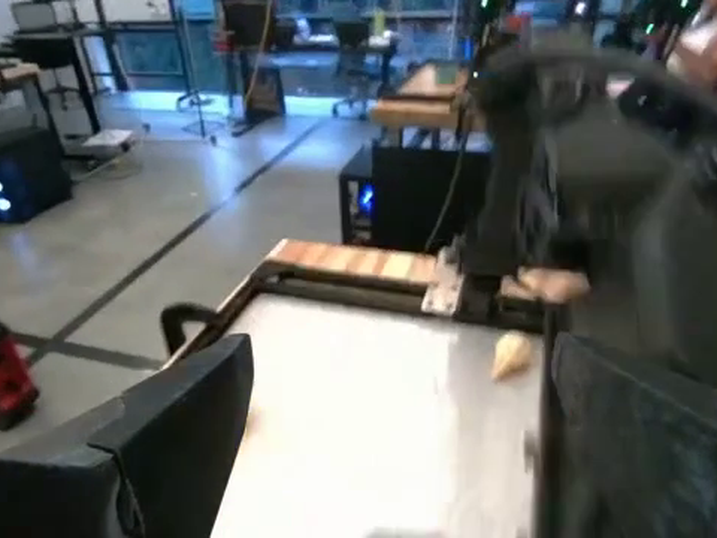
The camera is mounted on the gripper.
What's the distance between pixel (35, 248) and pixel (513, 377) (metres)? 3.00 m
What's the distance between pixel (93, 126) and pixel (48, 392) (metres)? 3.30 m
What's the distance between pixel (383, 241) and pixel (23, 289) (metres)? 1.82 m
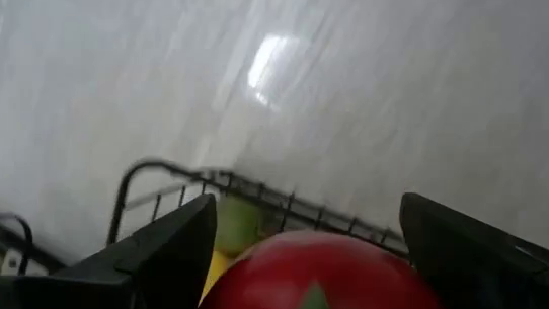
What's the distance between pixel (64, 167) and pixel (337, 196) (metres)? 0.28 m
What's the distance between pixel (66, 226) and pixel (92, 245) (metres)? 0.04 m
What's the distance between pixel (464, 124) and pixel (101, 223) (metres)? 0.35 m
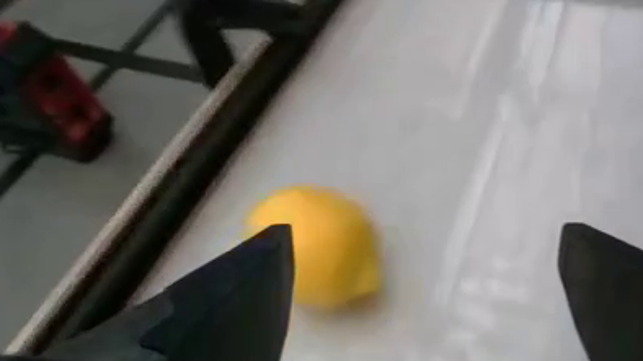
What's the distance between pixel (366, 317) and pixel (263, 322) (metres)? 0.16 m
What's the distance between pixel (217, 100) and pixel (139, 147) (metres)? 1.35 m
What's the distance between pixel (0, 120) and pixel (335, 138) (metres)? 1.57 m
